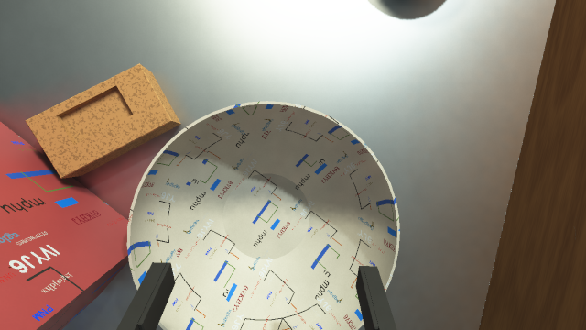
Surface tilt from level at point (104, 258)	90 deg
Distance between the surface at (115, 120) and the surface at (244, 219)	11 cm
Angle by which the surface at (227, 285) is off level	40 deg
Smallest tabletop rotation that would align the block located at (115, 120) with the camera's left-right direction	28 deg
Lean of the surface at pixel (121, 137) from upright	90 deg
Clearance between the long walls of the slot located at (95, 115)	2 cm
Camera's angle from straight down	7 deg
